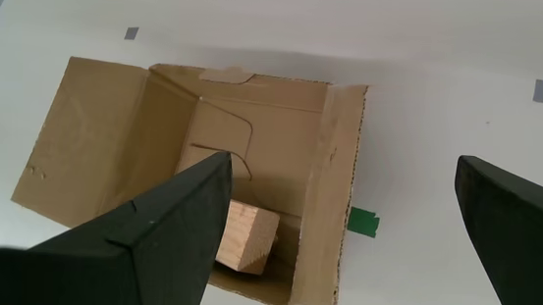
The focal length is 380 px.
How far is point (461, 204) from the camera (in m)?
0.102
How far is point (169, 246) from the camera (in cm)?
7.0
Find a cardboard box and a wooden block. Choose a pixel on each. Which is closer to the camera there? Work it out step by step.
Cardboard box: at (124, 126), depth ≈ 41.9 cm
Wooden block: at (250, 226), depth ≈ 36.2 cm
Comparison: 36.2 < 41.9
Closer to the camera: wooden block
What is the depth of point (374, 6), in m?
0.505
